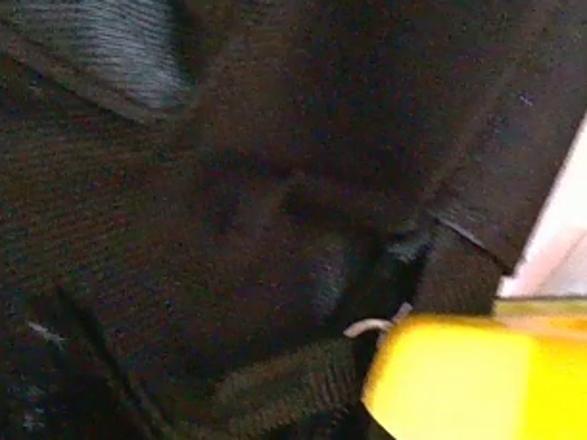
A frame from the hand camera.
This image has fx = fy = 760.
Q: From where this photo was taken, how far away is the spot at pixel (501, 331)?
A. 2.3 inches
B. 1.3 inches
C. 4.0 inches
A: C.
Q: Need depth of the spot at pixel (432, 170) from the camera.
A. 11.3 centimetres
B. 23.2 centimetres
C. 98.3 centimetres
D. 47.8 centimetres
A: A.
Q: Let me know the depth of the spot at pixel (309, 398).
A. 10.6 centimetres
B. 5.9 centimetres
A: A.
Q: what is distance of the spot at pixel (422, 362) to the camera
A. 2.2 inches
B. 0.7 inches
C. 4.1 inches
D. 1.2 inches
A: C.
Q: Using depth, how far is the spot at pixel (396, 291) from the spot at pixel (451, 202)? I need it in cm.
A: 1.6 centimetres.
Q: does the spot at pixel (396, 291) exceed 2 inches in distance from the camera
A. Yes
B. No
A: A.
